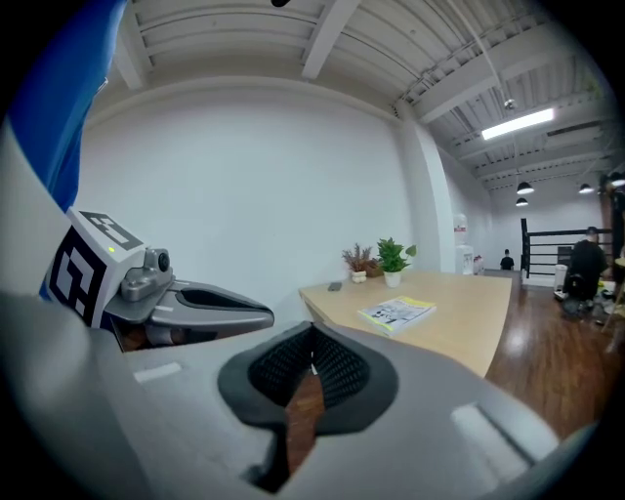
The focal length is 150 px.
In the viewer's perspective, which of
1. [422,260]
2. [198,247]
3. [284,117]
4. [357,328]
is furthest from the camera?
[422,260]

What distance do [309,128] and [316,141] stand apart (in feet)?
0.50

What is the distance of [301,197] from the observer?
1.06m

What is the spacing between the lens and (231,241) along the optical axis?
892 millimetres

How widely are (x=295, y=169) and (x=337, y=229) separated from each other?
0.58m

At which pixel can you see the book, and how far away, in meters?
(398, 312), 0.474 meters

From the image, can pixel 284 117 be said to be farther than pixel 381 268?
Yes

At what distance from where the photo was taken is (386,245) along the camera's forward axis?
0.78m

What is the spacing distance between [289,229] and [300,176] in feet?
1.42

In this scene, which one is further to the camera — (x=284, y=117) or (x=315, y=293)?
(x=284, y=117)

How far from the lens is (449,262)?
1.43 m

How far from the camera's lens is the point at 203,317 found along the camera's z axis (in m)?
0.09

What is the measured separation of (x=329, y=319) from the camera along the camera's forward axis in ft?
1.79

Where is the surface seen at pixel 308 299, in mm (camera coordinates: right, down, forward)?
(-39, 286, 812)

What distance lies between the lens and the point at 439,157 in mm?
1504

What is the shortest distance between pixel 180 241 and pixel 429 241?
231.0 centimetres

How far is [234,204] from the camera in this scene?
90.0cm

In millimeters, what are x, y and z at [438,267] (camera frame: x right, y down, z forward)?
(1392, 200, 1356)
